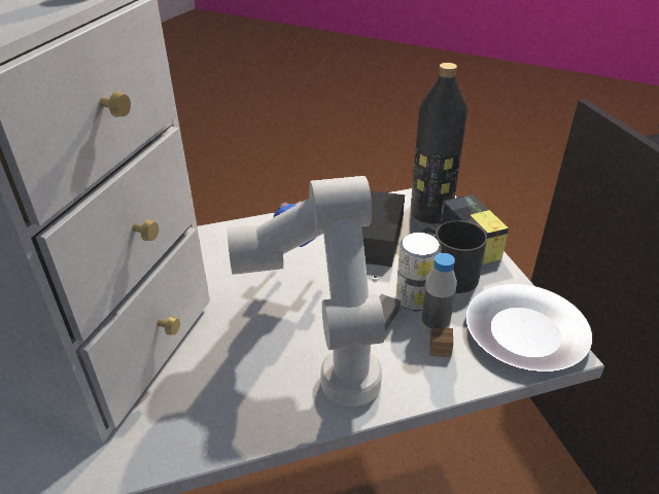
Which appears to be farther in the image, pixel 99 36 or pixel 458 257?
pixel 458 257

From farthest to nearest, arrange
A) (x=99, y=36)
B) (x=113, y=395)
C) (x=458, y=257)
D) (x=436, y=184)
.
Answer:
(x=436, y=184) → (x=458, y=257) → (x=113, y=395) → (x=99, y=36)

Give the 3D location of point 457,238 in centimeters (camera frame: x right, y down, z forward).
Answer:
(23.1, -1.6, 107.3)

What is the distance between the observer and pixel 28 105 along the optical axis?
559 mm

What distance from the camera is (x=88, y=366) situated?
738 mm

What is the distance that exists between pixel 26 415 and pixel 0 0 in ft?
1.783

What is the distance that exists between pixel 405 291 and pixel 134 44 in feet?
1.815

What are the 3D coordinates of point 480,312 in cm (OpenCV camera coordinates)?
(24.9, 10.8, 98.6)

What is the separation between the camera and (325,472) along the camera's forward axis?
62.20 inches

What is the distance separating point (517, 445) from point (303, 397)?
1.008m

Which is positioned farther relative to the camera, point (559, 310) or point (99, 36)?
point (559, 310)

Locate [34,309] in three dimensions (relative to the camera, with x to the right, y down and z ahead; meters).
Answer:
(-0.329, 0.070, 0.665)

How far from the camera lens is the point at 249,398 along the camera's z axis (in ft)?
2.841

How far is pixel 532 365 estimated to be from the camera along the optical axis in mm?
890

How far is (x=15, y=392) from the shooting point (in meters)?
0.806

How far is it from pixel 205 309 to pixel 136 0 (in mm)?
499

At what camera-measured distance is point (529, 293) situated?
101.7 centimetres

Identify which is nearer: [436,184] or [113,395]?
[113,395]

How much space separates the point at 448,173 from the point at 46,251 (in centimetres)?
74.8

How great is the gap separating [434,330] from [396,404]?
5.36 inches

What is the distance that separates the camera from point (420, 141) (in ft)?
3.681

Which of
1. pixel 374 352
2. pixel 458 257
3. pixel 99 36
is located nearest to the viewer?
pixel 99 36

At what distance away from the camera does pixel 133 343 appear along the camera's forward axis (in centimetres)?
81.0
